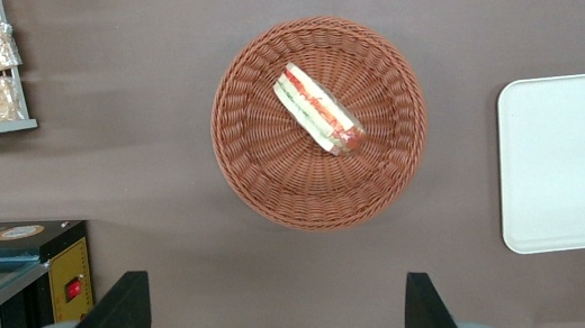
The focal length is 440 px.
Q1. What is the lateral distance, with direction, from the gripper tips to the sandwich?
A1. 2.3 cm to the right

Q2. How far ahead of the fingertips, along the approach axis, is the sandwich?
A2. ~39.1 cm

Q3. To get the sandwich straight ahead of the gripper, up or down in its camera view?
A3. up

